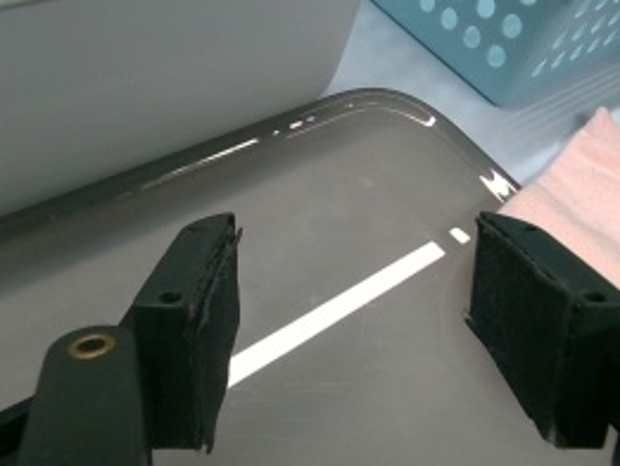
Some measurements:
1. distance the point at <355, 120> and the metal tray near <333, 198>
0.044 m
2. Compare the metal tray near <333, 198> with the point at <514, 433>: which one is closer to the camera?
the point at <514, 433>
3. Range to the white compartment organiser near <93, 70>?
0.132 m
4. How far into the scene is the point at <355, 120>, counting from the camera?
0.215 m
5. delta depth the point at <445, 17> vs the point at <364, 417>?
0.093 m
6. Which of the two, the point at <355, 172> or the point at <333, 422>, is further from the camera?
the point at <355, 172>
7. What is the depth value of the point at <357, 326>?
0.163 m
